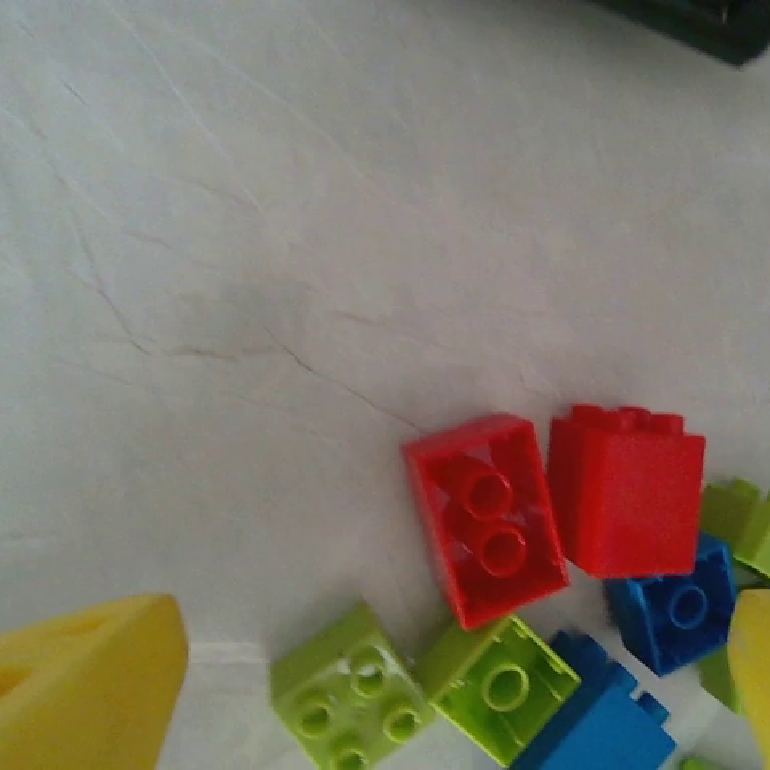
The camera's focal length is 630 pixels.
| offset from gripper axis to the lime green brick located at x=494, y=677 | right: 0.012 m; down: 0.079 m |
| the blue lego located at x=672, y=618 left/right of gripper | right |
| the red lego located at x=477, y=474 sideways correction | right: 0.006 m |
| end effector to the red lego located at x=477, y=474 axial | 0.067 m |
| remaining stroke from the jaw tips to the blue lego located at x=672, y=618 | 0.067 m |
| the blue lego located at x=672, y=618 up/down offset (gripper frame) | down: 0.069 m |
